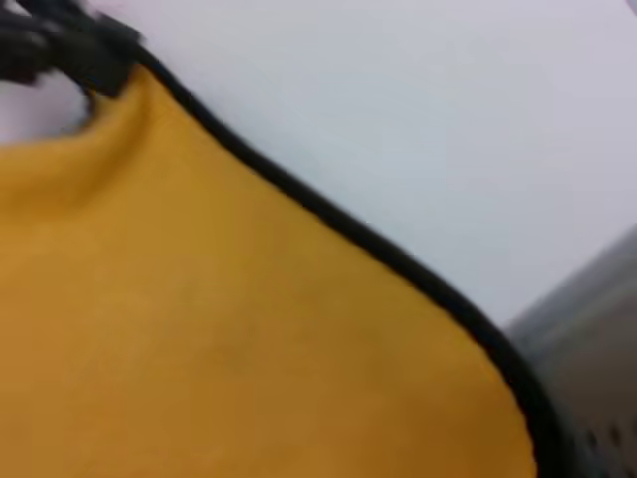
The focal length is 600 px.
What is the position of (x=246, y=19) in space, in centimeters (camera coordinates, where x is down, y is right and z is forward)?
(-9.3, -3.3, 25.6)

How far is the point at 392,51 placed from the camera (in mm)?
245

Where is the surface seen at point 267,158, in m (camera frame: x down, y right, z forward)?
(-0.034, -0.024, 0.252)

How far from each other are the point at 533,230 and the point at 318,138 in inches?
3.65

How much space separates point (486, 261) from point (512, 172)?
0.04 meters

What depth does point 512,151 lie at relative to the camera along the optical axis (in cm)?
23.6

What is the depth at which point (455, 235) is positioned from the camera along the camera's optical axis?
0.24 m

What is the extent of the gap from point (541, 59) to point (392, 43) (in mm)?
58

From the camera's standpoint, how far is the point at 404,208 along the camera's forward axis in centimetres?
24.2

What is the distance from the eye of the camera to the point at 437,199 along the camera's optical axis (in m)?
0.24

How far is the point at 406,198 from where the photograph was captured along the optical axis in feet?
0.80

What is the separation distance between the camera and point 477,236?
0.776 ft

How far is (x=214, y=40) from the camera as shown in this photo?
0.26m

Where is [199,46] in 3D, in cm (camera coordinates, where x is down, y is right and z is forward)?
(-8.3, -5.4, 25.9)

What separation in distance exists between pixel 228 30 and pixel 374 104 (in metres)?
0.07

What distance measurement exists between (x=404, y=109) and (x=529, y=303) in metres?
0.09

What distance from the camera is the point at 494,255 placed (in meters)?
0.23

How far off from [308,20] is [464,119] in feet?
0.25
